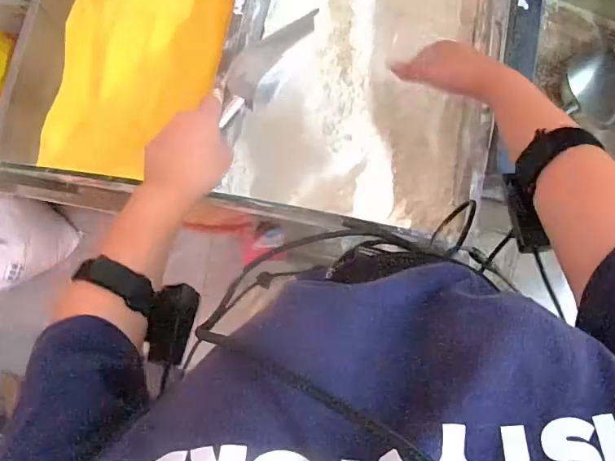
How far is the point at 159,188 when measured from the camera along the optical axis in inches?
15.42

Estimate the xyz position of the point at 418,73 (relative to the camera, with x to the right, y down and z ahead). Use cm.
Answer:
(10.8, -15.5, 46.7)

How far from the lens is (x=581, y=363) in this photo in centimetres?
20.5

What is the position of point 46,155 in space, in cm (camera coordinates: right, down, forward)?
(-37.2, -11.7, 64.7)

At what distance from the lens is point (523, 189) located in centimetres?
35.2

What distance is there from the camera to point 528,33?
48.1cm

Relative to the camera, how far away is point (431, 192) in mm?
595

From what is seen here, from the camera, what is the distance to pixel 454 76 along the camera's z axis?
43.4 centimetres

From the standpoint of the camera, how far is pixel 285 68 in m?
0.69

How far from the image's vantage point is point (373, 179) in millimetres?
588

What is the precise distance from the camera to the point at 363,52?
649 mm

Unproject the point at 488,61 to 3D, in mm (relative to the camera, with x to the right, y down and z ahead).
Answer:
(164, -158, 420)
